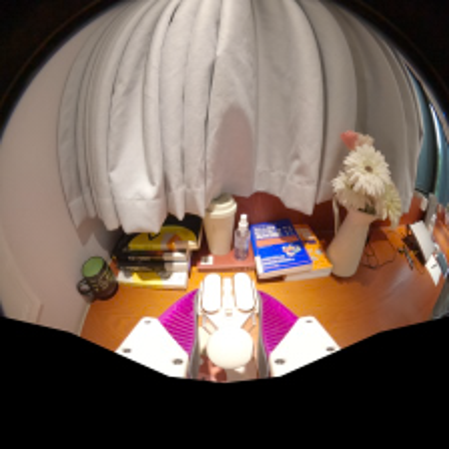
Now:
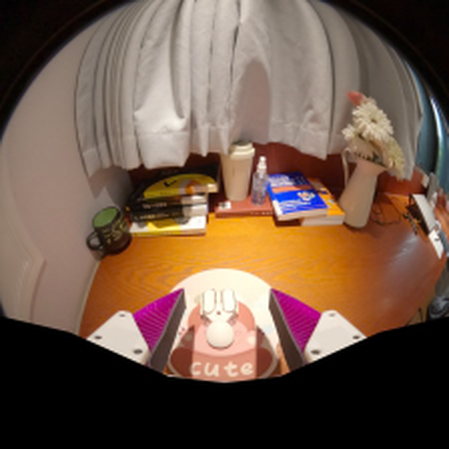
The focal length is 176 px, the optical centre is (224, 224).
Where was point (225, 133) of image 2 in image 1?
[201, 195]
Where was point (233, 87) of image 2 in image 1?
[209, 142]
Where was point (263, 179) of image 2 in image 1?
[244, 237]
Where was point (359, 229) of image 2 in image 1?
[348, 278]
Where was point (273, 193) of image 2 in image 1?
[257, 247]
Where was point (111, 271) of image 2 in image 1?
[100, 315]
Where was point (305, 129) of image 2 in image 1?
[291, 182]
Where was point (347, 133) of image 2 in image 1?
[338, 184]
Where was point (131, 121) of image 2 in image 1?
[106, 183]
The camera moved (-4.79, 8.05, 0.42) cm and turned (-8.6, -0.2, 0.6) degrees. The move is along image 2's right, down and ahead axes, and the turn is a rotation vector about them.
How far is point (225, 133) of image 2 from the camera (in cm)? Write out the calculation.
In image 1: (201, 195)
Lens distortion: too large to triangulate
Depth by eye ~ 32.9 cm
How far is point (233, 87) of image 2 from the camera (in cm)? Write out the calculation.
In image 1: (209, 142)
Lens distortion: too large to triangulate
Depth by eye ~ 27.5 cm
